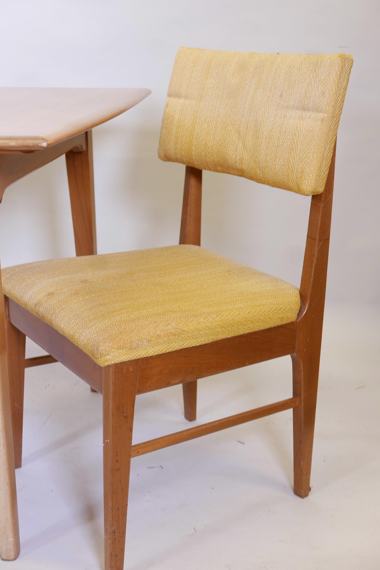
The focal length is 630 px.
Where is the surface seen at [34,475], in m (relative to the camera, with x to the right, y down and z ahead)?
(-0.33, 0.40, 1.34)

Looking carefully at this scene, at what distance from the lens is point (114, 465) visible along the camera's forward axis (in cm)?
95

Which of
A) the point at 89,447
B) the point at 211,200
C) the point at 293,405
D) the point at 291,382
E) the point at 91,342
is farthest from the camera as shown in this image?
the point at 211,200

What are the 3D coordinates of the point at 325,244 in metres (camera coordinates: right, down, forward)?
(0.24, -0.07, 1.12)

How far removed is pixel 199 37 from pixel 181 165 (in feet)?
1.29

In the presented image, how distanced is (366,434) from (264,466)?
0.30m

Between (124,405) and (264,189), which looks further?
(264,189)

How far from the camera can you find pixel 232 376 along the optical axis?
1.81 meters

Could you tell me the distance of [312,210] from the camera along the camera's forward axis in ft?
3.65

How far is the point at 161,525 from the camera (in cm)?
120

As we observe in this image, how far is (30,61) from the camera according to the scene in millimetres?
1934

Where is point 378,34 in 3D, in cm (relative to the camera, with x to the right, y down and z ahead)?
(60, -80, 202)

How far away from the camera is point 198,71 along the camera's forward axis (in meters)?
1.27

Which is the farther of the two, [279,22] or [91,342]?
[279,22]

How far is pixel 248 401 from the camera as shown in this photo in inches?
65.6

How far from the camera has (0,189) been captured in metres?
0.89

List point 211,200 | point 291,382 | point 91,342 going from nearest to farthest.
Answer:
point 91,342 < point 291,382 < point 211,200

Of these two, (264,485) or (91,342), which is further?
(264,485)

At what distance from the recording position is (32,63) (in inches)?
76.2

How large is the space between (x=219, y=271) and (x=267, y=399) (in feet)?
2.01

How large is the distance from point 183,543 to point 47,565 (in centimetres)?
24

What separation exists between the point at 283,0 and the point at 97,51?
1.95 ft

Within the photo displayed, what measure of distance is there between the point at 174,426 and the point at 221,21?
124cm
